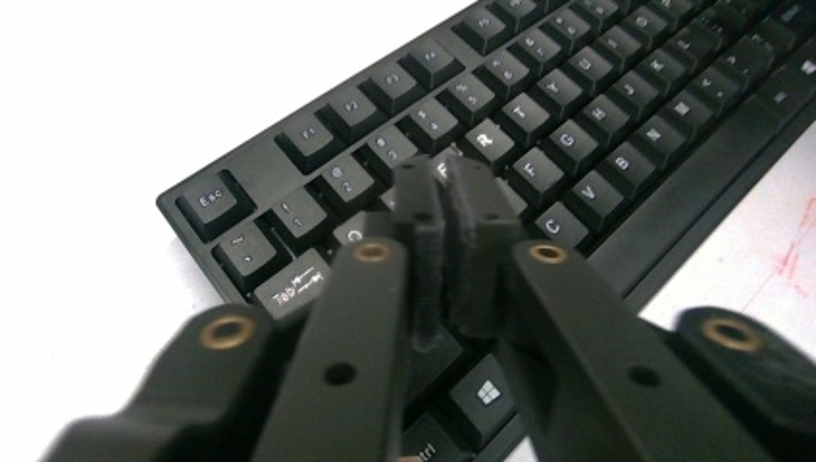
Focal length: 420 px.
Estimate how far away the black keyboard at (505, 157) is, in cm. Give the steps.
Physical span ≈ 21.9 cm
Endpoints: (195, 173), (789, 143)
Span in the image = √((789 − 195)² + (173 − 143)²) = 595 px
Distance = focal length × physical span ÷ span in the image = 420 × 21.9 ÷ 595 = 15.5 cm
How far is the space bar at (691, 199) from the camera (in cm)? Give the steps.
Physical span ≈ 1.7 cm
Endpoints: (668, 177), (704, 212)
Span in the image = √((704 − 668)² + (212 − 177)²) = 50 px
Distance = focal length × physical span ÷ span in the image = 420 × 1.7 ÷ 50 = 14.3 cm
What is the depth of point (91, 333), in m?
0.132
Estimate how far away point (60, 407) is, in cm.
12.3
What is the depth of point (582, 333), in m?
0.053
